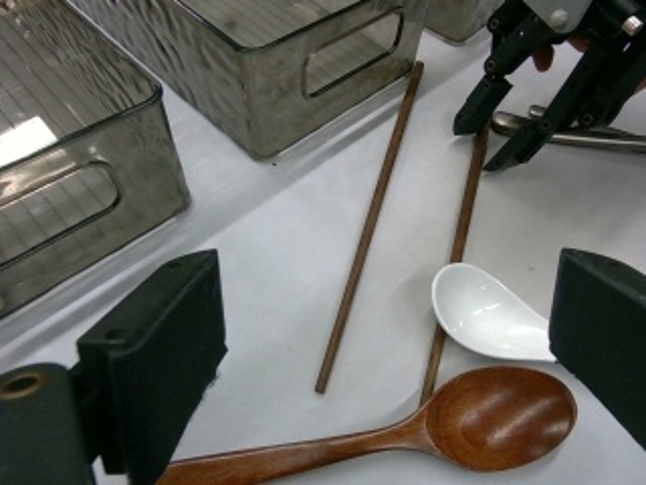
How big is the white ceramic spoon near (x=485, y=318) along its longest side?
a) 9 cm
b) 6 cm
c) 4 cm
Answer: b
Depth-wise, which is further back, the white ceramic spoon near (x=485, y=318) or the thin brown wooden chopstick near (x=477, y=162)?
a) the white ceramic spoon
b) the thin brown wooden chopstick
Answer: b
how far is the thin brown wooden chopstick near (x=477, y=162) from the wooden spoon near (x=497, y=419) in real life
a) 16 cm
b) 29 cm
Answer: a
